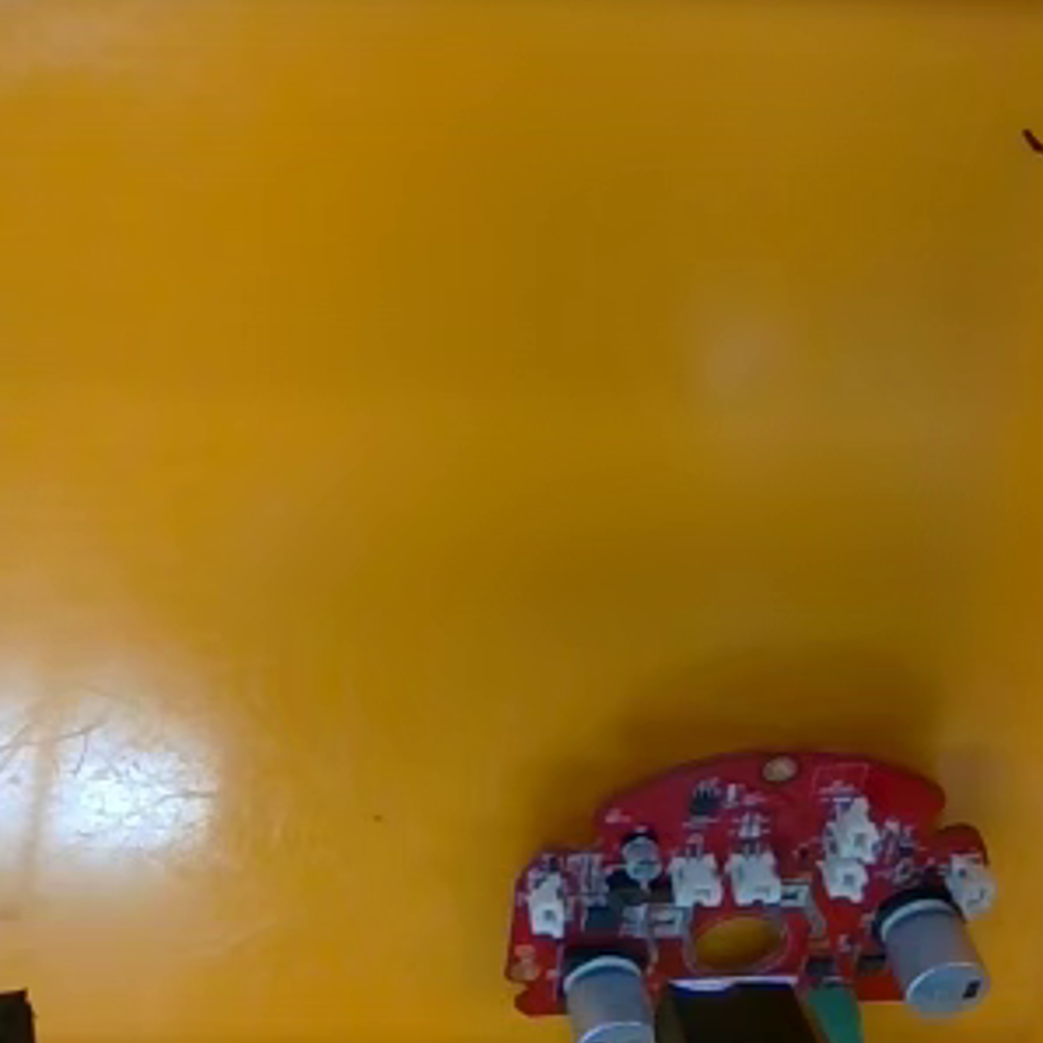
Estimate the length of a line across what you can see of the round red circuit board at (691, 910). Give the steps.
Actual size ~ 9.3 cm
Edges: (510, 942), (989, 860)
Size in pixels = sqrt((989 - 510)**2 + (942 - 860)**2) = 486 px
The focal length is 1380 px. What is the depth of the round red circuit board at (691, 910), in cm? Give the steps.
Depth = focal length * actual size / size in pixels = 1380 * 9.3 / 486 = 26.4 cm
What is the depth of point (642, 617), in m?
0.250
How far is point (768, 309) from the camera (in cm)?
22.9
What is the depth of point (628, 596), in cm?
24.8
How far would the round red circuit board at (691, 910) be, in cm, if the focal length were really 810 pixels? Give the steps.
Depth = focal length * actual size / size in pixels = 810 * 9.3 / 486 = 15.5 cm
